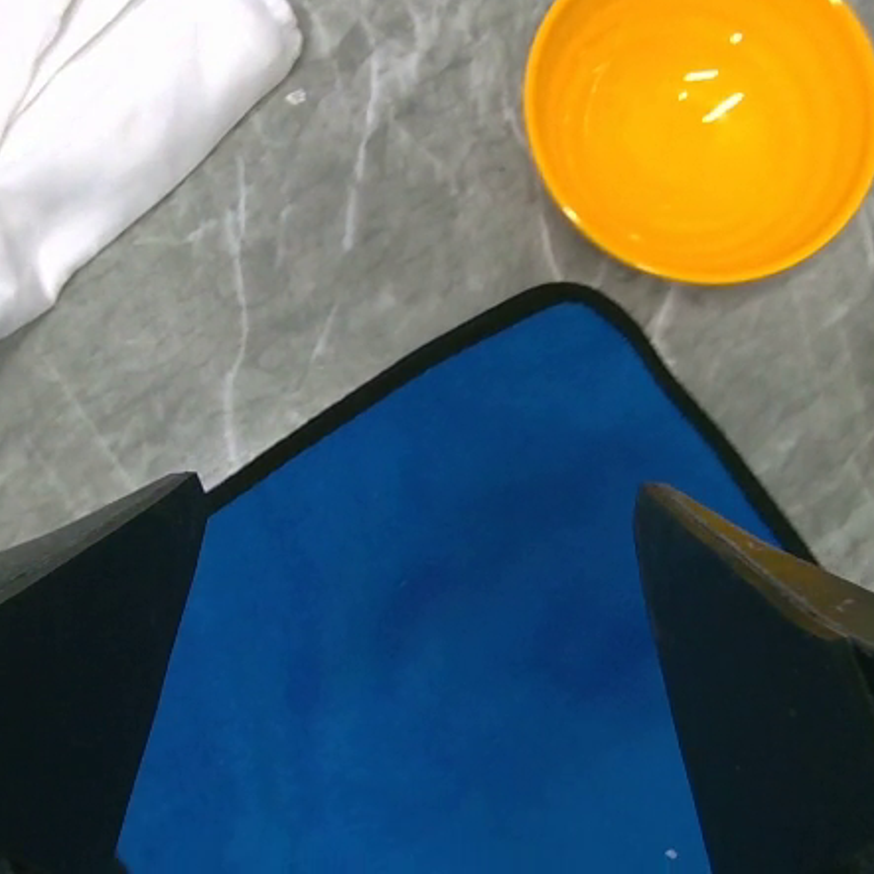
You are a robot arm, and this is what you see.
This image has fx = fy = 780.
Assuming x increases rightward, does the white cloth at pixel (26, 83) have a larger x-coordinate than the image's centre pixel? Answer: no
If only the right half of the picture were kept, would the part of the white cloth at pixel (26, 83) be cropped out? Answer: yes
